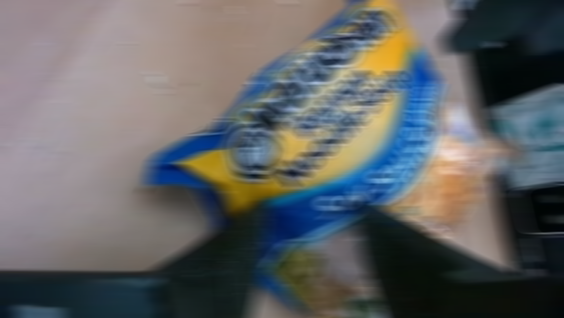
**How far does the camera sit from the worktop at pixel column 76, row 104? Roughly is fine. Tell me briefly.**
3 inches, roughly.

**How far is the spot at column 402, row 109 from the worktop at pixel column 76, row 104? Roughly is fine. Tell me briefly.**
4 inches or so.

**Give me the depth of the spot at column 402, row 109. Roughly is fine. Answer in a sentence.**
It's about 5 inches away.

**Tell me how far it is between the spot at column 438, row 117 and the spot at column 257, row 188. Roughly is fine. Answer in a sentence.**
My estimate is 3 inches.

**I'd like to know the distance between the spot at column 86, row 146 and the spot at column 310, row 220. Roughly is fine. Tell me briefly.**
Just about 3 inches.

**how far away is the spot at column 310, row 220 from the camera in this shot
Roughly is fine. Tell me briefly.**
Looks like 4 inches.

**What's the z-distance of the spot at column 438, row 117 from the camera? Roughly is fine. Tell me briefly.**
About 5 inches.

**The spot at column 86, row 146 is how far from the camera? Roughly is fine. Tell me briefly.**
Approximately 3 inches.

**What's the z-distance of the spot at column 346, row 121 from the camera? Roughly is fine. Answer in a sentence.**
The depth is 4 inches.

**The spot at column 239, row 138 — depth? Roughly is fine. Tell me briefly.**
4 inches.

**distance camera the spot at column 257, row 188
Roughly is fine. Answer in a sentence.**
It's 4 inches away.

